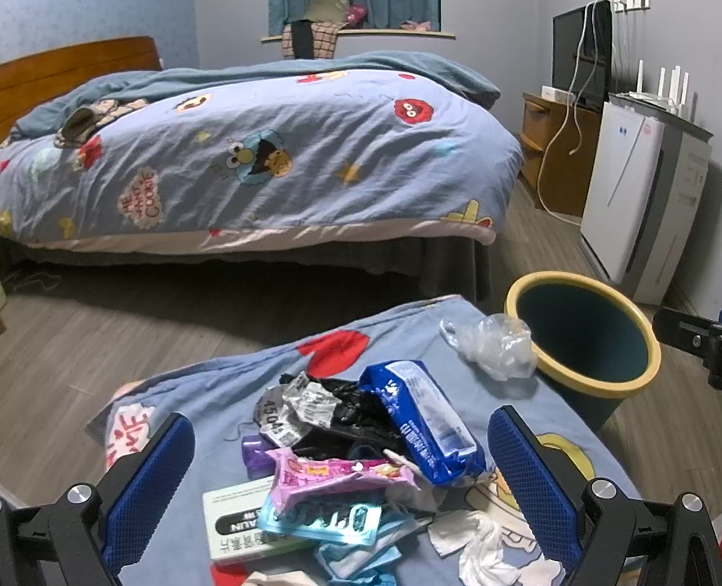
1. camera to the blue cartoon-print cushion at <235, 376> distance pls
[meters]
0.41
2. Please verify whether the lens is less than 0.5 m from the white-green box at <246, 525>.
yes
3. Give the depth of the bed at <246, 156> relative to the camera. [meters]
0.69
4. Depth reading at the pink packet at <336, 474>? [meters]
0.27
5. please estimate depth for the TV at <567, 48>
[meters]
1.33
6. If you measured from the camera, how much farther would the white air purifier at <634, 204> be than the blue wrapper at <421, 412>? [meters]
0.50
